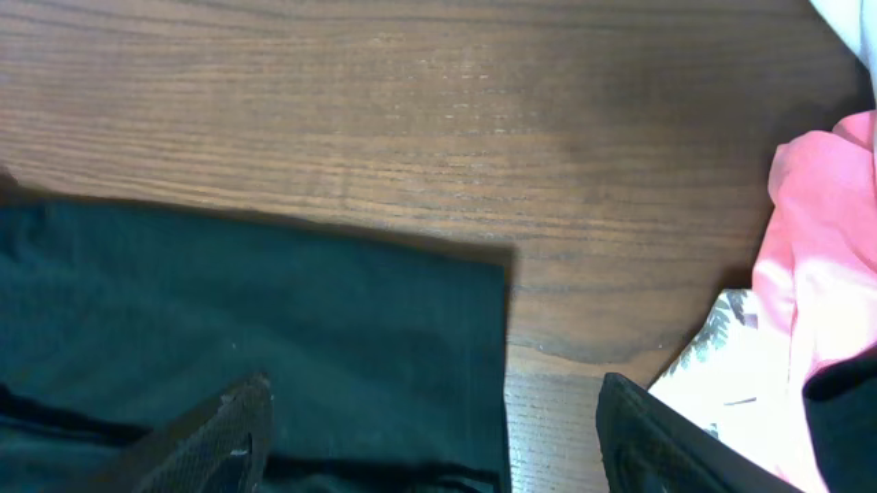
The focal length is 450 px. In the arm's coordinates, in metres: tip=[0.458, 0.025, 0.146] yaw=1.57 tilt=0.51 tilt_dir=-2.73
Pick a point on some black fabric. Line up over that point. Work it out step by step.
Black fabric: pixel (166, 301)
Going straight down, the gripper lands at: (496, 317)
Error right in the image ≈ -0.220 m
Error up in the image ≈ 0.002 m
Image right, in the arm's axes = (cos(yaw), sin(yaw)) = (cos(1.57), sin(1.57)) = (0.001, 1.000)
Image up, in the arm's axes = (-sin(yaw), cos(yaw)) = (-1.000, 0.001)
Move = error right × image right + error up × image up = -0.220 × (0.001, 1.000) + 0.002 × (-1.000, 0.001) = (-0.002, -0.220) m
New position = tip + move = (0.458, 0.025) + (-0.002, -0.220) = (0.456, -0.195) m
Length of the move = √((-0.002)² + (-0.220)²) = 0.220 m
Lined up already (within 0.02 m)? 0.220 ≥ 0.02, so no
